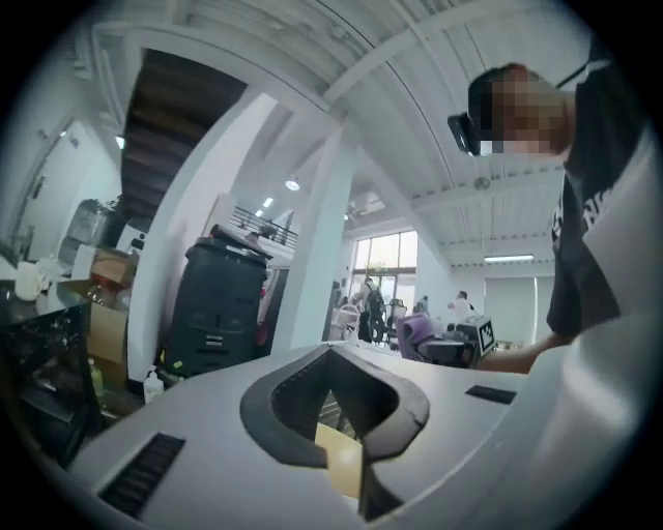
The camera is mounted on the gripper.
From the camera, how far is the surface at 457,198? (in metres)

~1.63 meters

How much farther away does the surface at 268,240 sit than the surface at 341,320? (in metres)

~3.00 meters

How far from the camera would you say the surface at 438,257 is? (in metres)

~3.42 meters

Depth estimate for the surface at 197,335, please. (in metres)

~0.68 meters

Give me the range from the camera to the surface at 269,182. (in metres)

~5.18 meters

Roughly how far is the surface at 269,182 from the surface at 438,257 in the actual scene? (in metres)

~6.00 meters

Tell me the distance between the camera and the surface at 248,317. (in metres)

~0.91 meters

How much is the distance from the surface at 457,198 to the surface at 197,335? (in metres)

~2.88 meters

